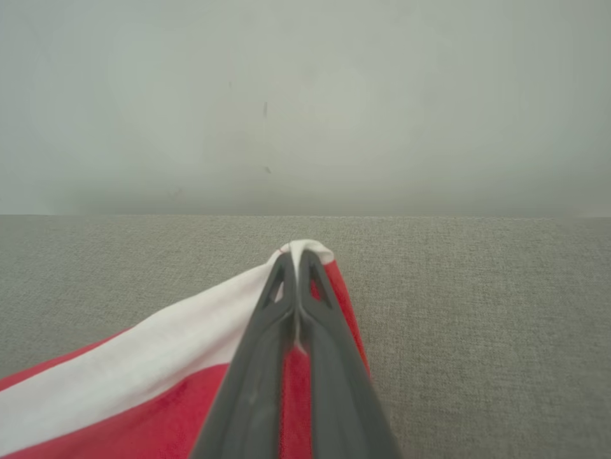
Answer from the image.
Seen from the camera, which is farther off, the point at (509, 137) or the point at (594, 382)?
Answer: The point at (509, 137), by depth.
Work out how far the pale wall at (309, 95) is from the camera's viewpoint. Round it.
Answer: About 33 cm.
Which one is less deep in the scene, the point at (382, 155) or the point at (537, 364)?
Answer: The point at (537, 364) is closer.
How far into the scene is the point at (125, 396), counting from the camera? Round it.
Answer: It's about 14 cm away.
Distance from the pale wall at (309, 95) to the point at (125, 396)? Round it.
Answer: That's roughly 30 cm.
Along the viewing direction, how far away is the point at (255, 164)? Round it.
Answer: Its depth is about 41 cm.
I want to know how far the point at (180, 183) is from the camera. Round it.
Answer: It's roughly 47 cm from the lens.
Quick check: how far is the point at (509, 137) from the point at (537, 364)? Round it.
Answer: The distance is about 27 cm.
